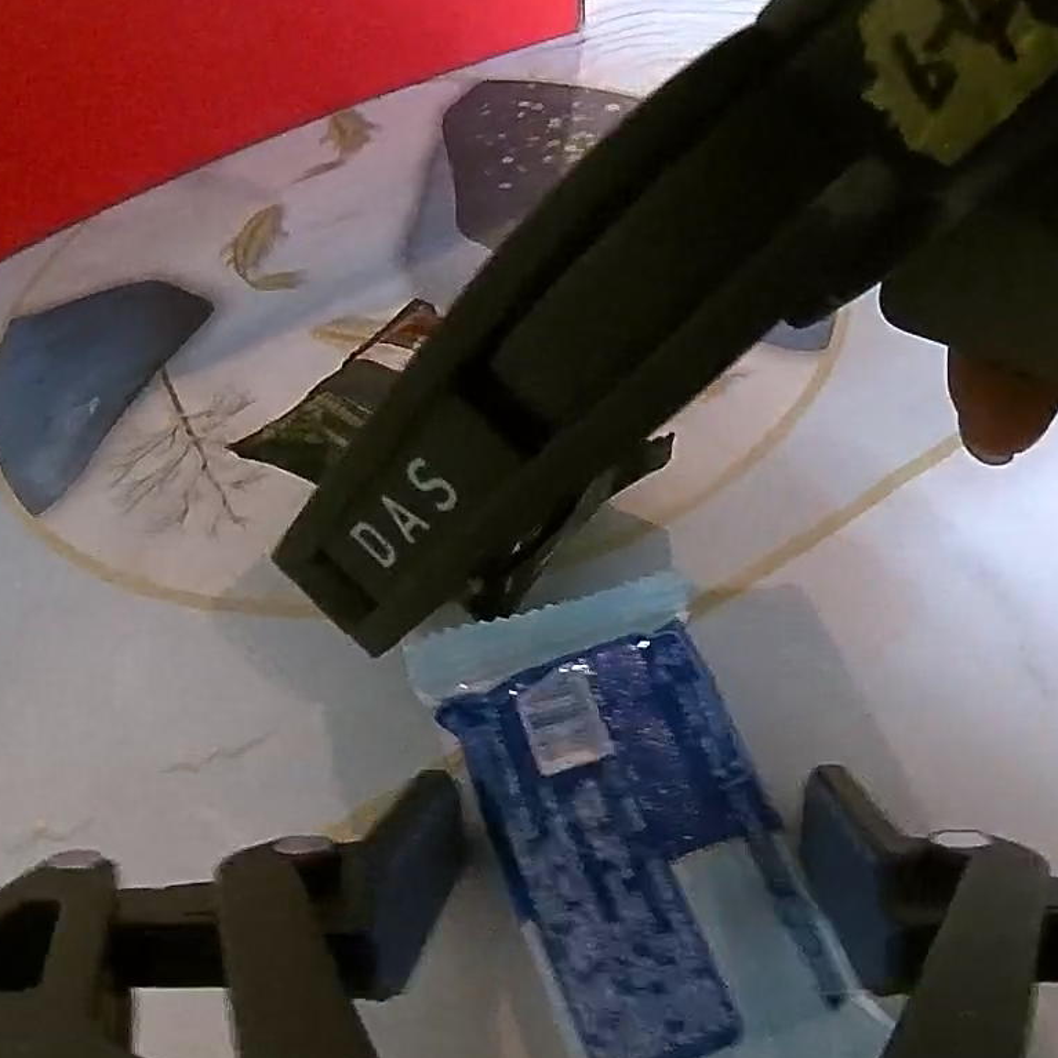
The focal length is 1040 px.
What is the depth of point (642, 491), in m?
0.22
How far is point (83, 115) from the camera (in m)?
0.28
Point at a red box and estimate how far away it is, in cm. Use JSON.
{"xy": [32, 44], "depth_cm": 25.1}
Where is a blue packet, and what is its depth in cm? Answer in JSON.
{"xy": [683, 946], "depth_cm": 14.0}
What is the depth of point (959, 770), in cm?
17.5
